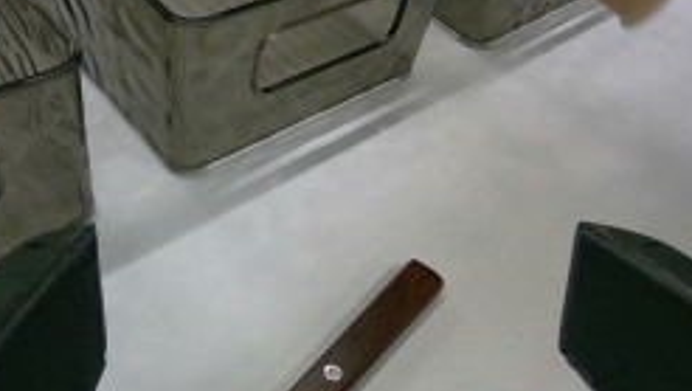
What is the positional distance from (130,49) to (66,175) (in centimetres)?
5.9

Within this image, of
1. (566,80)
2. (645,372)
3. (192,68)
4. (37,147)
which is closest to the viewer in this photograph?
(645,372)

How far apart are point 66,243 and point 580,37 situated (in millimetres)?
372

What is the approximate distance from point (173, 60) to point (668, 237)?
231 millimetres

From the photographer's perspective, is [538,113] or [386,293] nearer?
[386,293]

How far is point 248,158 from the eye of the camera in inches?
10.56

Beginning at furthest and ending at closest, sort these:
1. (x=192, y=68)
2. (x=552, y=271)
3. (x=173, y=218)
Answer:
1. (x=552, y=271)
2. (x=173, y=218)
3. (x=192, y=68)

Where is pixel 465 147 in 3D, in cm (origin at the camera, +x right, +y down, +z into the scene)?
(5.7, -2.3, 30.3)

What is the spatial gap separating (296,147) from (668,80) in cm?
23.9

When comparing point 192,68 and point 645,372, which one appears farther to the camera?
point 192,68

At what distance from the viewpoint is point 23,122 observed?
0.568 ft

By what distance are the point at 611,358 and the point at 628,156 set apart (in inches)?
10.35

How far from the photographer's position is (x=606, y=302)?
88 millimetres

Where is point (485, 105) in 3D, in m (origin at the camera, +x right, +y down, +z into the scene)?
(0.071, -0.047, 0.328)

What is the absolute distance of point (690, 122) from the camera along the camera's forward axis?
0.356m

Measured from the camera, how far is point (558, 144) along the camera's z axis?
31.9 centimetres

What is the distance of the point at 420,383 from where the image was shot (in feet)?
0.706

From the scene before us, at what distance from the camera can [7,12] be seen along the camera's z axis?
0.691 ft

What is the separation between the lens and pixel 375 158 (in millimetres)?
285

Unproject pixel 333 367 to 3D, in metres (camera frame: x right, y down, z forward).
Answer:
(-0.005, 0.057, 0.202)

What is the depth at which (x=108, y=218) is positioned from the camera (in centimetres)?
23.2

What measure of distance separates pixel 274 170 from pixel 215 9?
117mm

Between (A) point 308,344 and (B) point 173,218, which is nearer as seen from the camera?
(A) point 308,344
